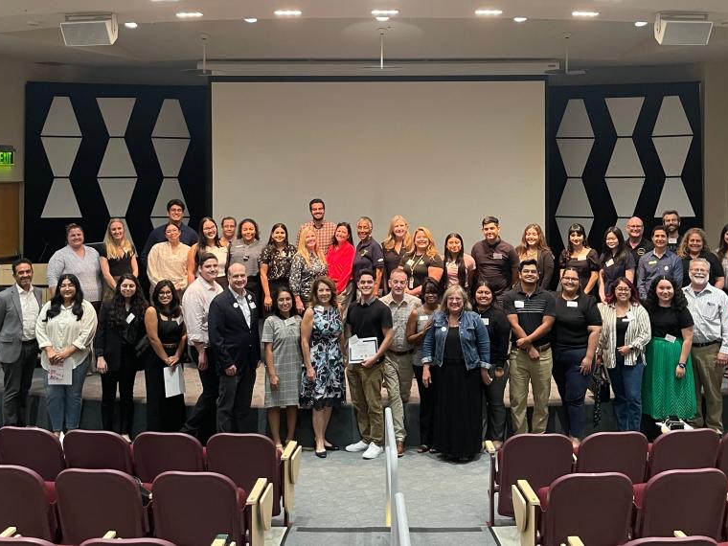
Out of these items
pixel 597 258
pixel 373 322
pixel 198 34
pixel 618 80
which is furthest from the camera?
pixel 618 80

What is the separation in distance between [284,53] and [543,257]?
17.5 ft

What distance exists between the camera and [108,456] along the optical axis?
5743 millimetres

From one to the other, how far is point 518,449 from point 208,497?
1974mm

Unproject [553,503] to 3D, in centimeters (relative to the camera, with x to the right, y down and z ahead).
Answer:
(94, 115, 479)

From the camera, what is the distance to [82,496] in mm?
4773

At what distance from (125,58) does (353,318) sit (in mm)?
7052

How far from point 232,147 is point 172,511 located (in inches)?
318

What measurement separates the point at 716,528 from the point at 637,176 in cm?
938

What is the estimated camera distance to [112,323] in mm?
7453

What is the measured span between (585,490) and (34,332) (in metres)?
4.97

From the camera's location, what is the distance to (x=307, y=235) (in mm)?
8551

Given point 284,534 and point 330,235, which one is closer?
point 284,534

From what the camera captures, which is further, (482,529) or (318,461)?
(318,461)

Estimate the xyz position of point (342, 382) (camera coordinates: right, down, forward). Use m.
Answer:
(-0.17, 0.87, 7.65)

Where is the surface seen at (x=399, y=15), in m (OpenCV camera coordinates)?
(0.33, -2.39, 8.96)

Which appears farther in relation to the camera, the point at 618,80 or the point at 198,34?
the point at 618,80

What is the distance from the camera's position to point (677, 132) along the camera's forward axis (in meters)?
13.3

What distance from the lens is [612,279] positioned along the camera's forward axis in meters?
8.67

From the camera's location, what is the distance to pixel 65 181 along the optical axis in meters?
13.4

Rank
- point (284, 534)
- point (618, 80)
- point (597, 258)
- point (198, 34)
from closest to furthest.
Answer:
point (284, 534)
point (597, 258)
point (198, 34)
point (618, 80)

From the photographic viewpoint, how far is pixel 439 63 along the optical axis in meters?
12.3

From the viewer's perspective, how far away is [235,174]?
40.5 ft
